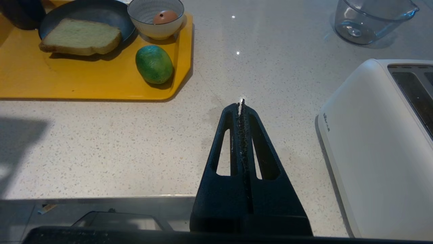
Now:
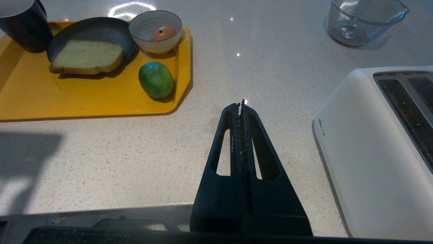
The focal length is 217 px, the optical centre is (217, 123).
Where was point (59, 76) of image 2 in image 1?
[50, 56]
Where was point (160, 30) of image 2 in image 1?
[161, 14]
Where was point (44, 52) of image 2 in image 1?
[36, 30]
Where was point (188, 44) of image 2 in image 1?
[189, 31]
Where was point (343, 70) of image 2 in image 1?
[348, 67]
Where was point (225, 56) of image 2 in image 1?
[228, 45]
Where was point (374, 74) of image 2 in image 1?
[388, 66]
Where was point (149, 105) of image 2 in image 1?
[145, 91]
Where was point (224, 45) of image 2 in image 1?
[227, 35]
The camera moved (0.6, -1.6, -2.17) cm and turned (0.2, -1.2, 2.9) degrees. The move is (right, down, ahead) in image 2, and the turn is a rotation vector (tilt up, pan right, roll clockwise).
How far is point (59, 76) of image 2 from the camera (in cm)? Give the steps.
Same point in image 1: (50, 56)
Lens distortion: small
Without the rotation = (50, 56) rotated by (-0.2, 1.2, -2.9) degrees = (54, 66)
Shift in y = 66 - 76 = -10 px
Pixels from centre = 66 - 123 = -57 px
Depth = (focal length × move down - pixels from centre × move ahead) / shift = (217 × (-1.6) - (-57) × (-2.17)) / (-10) = (-347.2 - 123.69) / (-10) = -470.89 / (-10) = 47.1 cm
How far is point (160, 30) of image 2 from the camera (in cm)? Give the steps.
Same point in image 1: (161, 14)
Lens distortion: small
Without the rotation = (161, 14) rotated by (-0.2, 1.2, -2.9) degrees = (161, 18)
Shift in y = 18 - 30 = -12 px
Pixels from centre = 18 - 123 = -105 px
Depth = (focal length × move down - pixels from centre × move ahead) / shift = (217 × (-1.6) - (-105) × (-2.17)) / (-12) = (-347.2 - 227.85) / (-12) = -575.05 / (-12) = 47.9 cm
